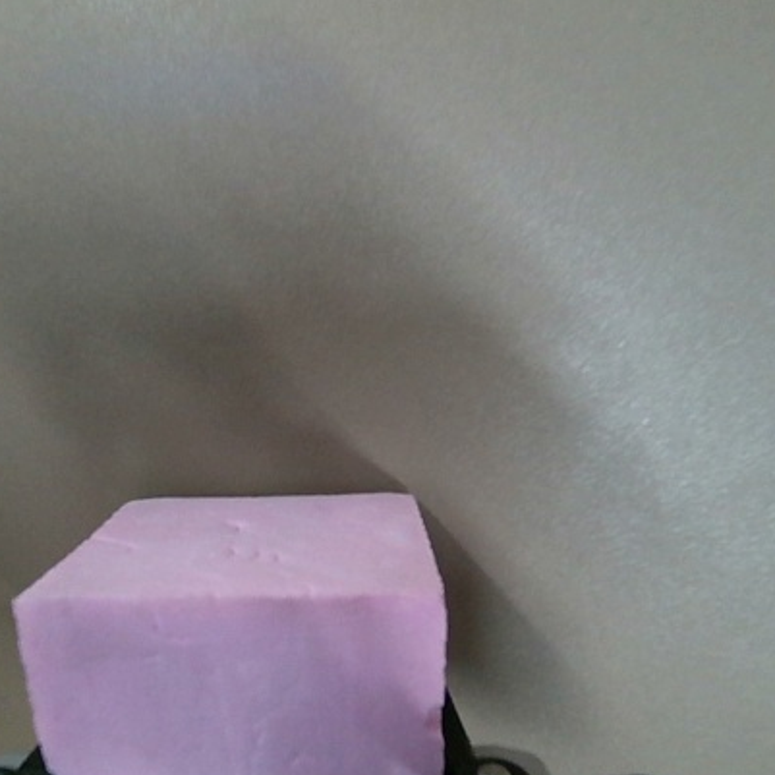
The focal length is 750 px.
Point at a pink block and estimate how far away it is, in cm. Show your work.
Pixel: (232, 658)
Endpoints: (32, 699), (443, 689)
Size in the image = √((443 - 32)² + (699 - 689)²) = 411 px
True size ≈ 6.1 cm
Distance = focal length × true size / size in the image = 750 × 6.1 / 411 = 11.1 cm
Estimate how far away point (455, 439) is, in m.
0.161
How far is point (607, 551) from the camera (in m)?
0.159
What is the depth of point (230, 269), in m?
0.164
